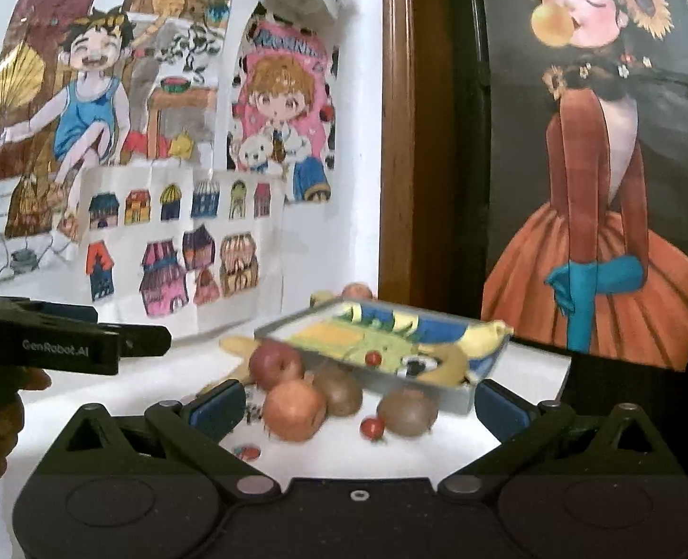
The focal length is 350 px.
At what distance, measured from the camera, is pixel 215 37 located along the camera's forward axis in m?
0.459

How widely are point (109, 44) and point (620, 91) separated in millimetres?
996

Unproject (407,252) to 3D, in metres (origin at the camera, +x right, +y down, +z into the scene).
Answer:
(0.135, -0.058, 0.747)

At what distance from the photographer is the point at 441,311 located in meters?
0.910

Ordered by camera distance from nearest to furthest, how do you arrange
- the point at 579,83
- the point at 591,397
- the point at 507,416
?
the point at 507,416 → the point at 579,83 → the point at 591,397

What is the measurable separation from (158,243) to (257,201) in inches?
7.71

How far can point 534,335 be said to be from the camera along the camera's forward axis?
801 millimetres

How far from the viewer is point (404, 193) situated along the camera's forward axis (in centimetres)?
72.6

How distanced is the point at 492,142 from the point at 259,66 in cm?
57.2

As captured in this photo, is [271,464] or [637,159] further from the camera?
[637,159]

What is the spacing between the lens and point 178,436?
0.221ft

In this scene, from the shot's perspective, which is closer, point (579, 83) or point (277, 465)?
point (277, 465)

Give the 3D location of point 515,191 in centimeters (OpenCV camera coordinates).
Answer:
(41.1, -21.7, 77.2)

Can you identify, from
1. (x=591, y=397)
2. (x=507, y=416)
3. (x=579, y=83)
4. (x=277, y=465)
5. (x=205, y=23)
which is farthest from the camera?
(x=591, y=397)

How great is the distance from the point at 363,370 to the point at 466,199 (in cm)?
60.1

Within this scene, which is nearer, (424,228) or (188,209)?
(188,209)

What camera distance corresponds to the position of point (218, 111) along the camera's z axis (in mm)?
506

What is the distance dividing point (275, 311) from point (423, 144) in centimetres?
47.1

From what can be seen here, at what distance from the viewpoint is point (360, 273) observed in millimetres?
832

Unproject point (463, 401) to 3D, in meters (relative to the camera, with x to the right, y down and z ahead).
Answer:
(0.133, 0.135, 0.364)

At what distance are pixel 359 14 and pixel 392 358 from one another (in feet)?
2.573

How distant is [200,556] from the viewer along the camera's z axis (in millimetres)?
36

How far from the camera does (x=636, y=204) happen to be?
586 mm
